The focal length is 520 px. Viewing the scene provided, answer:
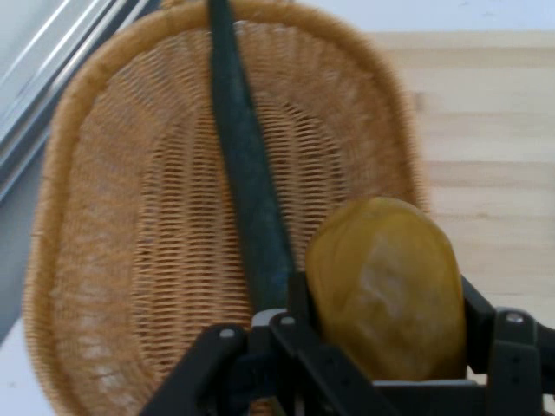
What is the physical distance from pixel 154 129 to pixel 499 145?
287 mm

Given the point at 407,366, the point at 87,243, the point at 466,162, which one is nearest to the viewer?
the point at 407,366

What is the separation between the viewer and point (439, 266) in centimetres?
14.9

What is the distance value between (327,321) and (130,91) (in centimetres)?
32.8

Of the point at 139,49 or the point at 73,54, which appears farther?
the point at 73,54

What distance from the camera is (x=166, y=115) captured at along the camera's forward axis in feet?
1.451

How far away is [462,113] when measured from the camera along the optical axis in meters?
0.455

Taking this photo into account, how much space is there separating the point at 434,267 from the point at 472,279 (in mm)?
275

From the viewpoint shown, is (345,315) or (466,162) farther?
(466,162)

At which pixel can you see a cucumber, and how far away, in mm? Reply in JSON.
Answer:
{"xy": [247, 173], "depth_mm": 375}

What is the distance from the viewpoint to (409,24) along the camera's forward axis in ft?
1.635

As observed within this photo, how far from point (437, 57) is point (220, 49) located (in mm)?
202

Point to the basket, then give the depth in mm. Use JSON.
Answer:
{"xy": [113, 259], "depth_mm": 388}

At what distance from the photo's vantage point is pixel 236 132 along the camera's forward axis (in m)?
0.382

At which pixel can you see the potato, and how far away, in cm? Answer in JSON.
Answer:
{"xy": [386, 286], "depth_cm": 14.4}

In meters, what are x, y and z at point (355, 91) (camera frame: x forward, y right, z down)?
(0.426, 0.063, -0.094)

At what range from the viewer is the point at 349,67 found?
42.6 cm

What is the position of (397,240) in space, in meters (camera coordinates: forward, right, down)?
(0.149, 0.034, 0.009)

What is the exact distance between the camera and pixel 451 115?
455 mm

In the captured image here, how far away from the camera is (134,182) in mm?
417
